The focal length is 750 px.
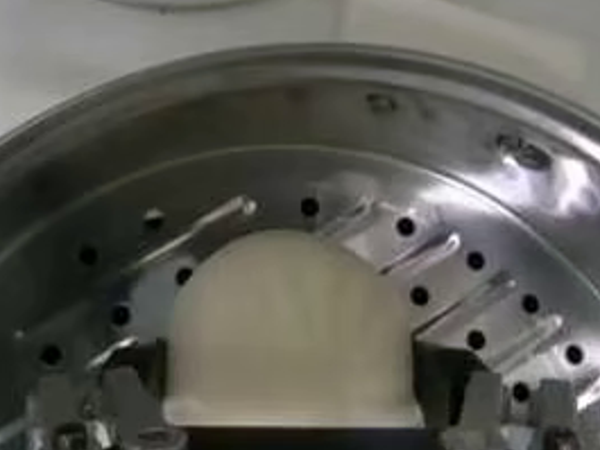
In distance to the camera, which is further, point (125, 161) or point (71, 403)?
point (125, 161)

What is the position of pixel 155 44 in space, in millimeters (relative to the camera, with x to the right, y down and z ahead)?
(-84, -104, 422)

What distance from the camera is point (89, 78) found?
0.41 metres

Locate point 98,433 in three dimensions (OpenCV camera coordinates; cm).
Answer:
(-4.3, 4.4, 15.8)

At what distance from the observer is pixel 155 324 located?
0.24 m

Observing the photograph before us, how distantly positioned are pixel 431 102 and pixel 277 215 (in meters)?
0.07

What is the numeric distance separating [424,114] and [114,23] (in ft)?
0.84

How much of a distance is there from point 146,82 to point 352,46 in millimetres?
57

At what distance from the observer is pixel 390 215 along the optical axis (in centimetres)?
26.3

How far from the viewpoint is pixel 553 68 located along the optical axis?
0.46m

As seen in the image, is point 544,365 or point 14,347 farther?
point 544,365

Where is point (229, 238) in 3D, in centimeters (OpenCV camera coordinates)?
(-2.4, 0.4, 25.2)

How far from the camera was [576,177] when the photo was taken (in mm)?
228

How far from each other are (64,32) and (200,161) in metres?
0.21

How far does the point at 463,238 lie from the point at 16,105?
0.26 meters

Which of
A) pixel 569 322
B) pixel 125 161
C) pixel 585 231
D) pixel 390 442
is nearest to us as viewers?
pixel 390 442

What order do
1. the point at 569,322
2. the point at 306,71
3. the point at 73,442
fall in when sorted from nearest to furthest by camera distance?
the point at 73,442 < the point at 306,71 < the point at 569,322

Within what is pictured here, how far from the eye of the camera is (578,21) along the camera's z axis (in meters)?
0.47

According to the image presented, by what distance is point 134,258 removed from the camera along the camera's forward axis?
24.7cm

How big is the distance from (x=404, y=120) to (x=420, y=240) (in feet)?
0.16

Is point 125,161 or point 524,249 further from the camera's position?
point 524,249

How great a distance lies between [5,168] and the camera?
177 mm

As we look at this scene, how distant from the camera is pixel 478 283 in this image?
0.869 feet
